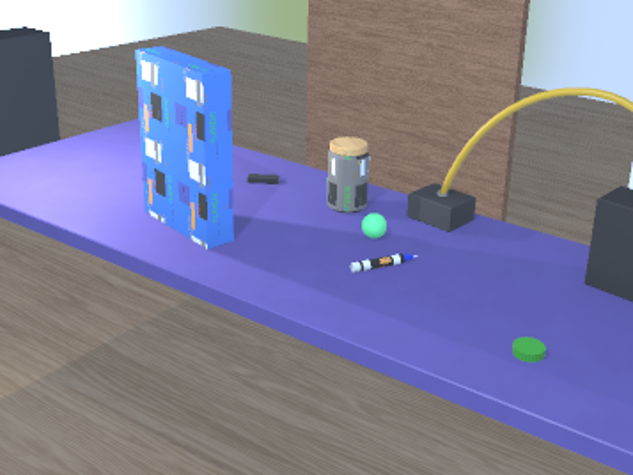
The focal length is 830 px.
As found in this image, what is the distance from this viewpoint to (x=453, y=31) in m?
2.696

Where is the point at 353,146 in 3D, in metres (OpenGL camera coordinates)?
(0.065, 0.162, -1.474)

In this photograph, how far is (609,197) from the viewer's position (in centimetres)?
121.8

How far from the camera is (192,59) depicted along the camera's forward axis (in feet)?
4.378

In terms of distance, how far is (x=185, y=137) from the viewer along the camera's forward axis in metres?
1.336

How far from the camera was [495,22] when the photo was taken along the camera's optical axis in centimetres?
259.3

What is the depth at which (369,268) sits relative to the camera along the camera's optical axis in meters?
1.309

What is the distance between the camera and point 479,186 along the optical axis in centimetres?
283.5

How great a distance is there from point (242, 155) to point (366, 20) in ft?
4.236

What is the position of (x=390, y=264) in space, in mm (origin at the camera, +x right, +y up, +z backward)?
(118, -44, -1323)

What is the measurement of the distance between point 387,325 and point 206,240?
360mm

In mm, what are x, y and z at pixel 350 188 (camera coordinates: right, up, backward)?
(60, 87, -1490)

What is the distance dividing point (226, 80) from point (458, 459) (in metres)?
1.345

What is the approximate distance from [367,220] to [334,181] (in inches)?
5.16

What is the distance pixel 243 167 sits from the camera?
1.721m

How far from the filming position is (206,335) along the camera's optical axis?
2764 mm
